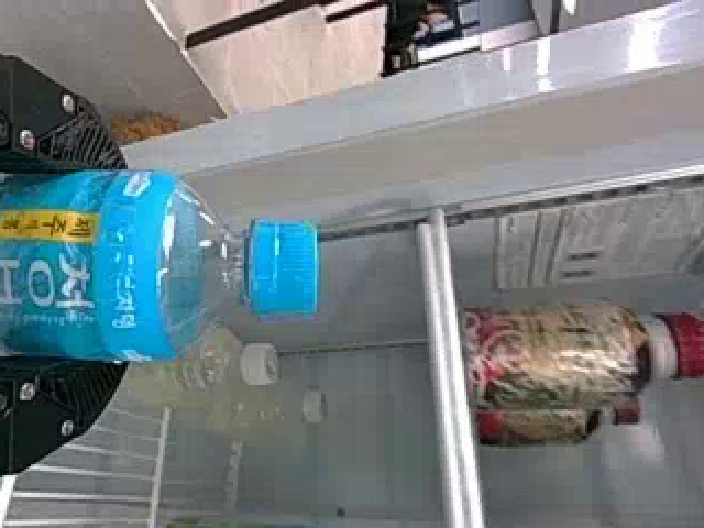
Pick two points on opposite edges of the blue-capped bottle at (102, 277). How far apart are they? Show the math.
True size ~ 6.0 cm
Endpoints: (102, 172), (102, 359)
Apparent size = 359 - 172 = 187 px
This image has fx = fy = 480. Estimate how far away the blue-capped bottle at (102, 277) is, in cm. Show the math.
Depth = focal length * true size / apparent size = 480 * 6.0 / 187 = 15.4 cm
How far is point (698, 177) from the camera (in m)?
0.271
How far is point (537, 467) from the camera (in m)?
0.500
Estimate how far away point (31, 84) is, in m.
0.133
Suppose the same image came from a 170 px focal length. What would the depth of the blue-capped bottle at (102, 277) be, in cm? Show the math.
Depth = focal length * true size / apparent size = 170 * 6.0 / 187 = 5.5 cm
